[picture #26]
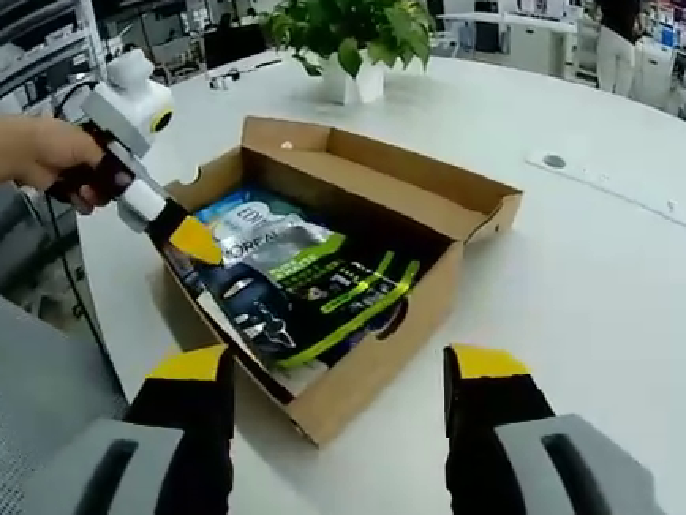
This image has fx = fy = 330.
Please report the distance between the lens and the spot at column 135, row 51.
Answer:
196 millimetres.
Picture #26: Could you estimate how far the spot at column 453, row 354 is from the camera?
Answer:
103 millimetres.
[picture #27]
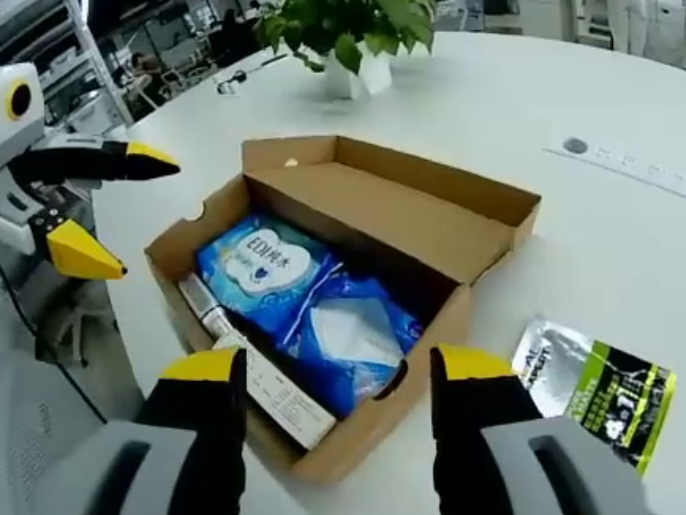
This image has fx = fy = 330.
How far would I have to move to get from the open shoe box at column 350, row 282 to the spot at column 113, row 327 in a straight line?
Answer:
1742 millimetres.
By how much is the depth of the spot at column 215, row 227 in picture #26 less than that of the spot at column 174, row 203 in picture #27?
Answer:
226 millimetres.
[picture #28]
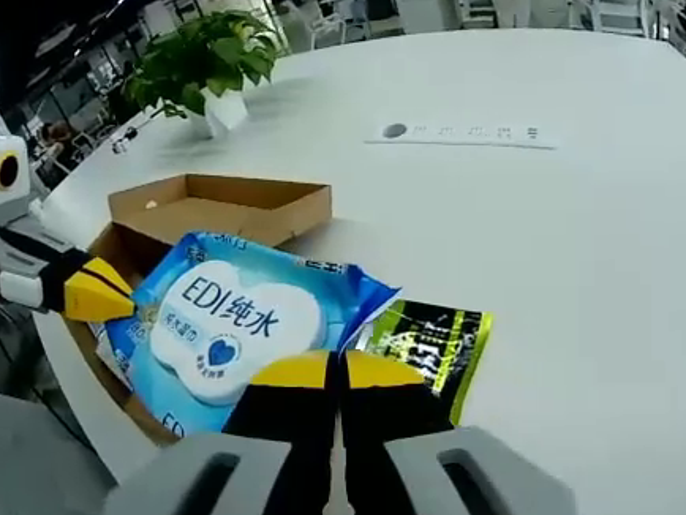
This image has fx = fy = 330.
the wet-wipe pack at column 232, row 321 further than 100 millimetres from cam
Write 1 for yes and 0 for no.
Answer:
1
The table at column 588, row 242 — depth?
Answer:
261 millimetres.
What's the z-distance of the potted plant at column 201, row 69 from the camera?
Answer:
567 millimetres.
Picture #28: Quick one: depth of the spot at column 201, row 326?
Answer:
161 millimetres.
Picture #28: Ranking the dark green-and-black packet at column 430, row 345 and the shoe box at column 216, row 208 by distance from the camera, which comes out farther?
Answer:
The shoe box.
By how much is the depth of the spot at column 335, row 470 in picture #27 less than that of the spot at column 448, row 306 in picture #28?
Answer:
90 millimetres.
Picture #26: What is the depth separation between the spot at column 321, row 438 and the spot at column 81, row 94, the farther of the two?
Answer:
1225 millimetres.
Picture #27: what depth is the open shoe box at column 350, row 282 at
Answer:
277 millimetres.
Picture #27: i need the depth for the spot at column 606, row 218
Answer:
285 millimetres.
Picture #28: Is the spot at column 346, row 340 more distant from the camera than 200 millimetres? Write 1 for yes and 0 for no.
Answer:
0
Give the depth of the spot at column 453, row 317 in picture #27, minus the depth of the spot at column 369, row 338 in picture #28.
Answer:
-82 millimetres.
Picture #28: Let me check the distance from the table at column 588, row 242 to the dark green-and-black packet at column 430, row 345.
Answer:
185 millimetres.
